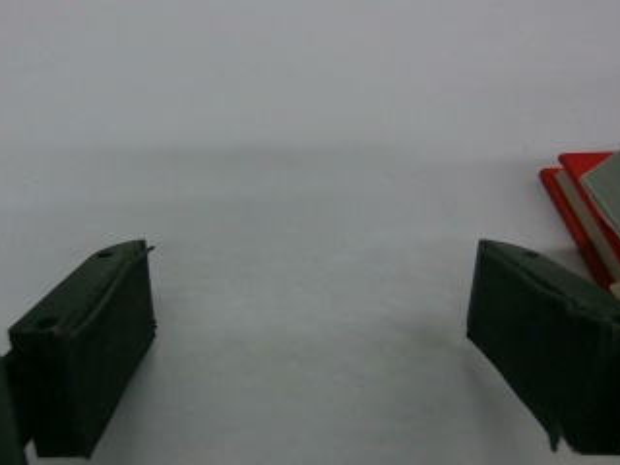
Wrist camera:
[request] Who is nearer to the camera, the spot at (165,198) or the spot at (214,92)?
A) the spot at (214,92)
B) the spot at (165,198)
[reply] B) the spot at (165,198)
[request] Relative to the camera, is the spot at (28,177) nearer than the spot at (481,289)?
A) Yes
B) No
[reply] B) No
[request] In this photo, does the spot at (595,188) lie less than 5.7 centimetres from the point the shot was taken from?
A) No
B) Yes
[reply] A) No
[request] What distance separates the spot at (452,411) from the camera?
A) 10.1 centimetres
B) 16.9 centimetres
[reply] A) 10.1 centimetres
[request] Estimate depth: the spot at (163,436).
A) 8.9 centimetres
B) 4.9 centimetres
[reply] A) 8.9 centimetres
